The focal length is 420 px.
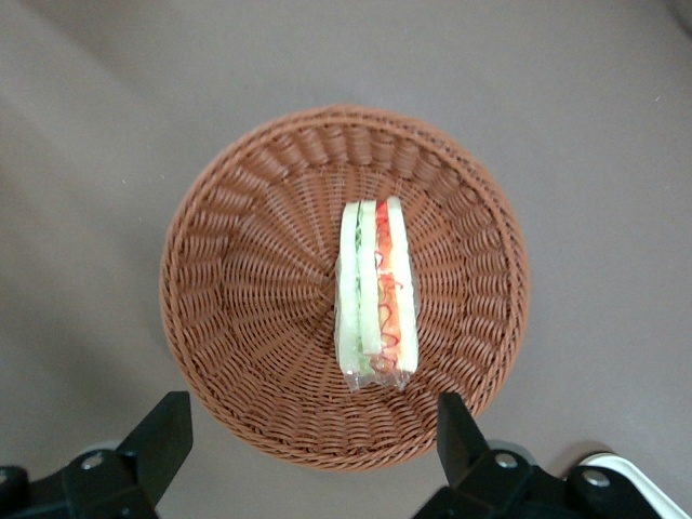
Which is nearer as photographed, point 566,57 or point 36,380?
point 566,57

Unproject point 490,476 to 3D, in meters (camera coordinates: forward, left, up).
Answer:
(0.098, -0.033, -0.050)

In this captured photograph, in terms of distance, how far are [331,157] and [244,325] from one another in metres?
0.17

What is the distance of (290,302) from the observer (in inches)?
14.57

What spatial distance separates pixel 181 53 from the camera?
1.205 ft

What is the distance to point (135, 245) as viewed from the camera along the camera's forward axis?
382 millimetres

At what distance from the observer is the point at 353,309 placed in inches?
11.12

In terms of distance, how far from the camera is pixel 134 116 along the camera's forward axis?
37.2 cm

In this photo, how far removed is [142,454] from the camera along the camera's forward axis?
11.3cm

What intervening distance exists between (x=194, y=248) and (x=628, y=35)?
418 mm

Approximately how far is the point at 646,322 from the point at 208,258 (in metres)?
0.40

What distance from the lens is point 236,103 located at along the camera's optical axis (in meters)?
0.37

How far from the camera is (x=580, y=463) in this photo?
40.1 cm

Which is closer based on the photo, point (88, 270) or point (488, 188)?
point (488, 188)

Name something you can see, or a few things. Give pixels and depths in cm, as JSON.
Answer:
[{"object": "sandwich", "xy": [375, 292], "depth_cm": 28.8}]

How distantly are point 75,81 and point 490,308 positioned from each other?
41.2 centimetres

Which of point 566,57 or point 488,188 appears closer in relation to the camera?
point 488,188

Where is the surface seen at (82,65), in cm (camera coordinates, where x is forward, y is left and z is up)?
(36.8, 23.5, 17.6)
